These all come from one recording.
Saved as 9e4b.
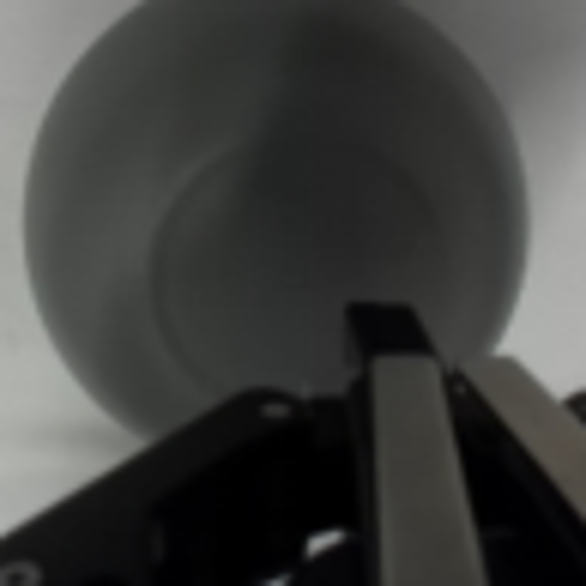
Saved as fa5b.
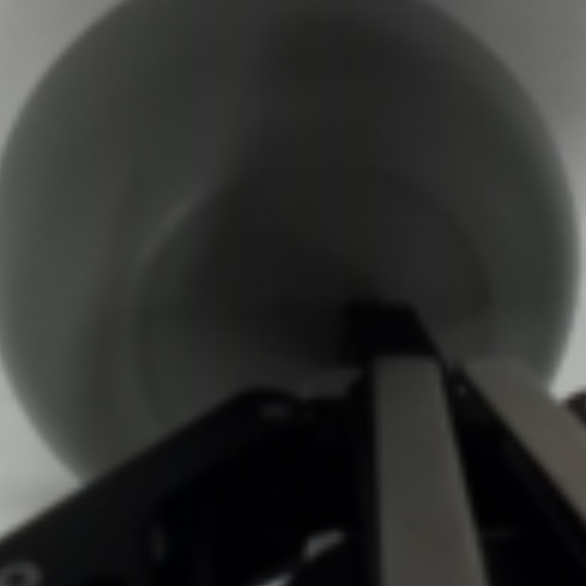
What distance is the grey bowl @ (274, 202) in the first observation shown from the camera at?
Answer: Somewhere near 19.1 centimeters.
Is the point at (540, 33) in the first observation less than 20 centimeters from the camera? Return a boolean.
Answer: false
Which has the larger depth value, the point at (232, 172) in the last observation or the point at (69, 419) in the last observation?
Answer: Looks like the point at (69, 419) in the last observation.
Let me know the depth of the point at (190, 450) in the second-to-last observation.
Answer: Roughly 10.4 centimeters from the viewpoint.
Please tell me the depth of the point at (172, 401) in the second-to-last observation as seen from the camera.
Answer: Around 21.2 centimeters.
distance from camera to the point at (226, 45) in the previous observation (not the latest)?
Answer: That's 19.1 centimeters.
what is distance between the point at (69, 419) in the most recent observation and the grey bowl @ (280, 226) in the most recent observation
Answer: Around 7.3 centimeters, point to point.
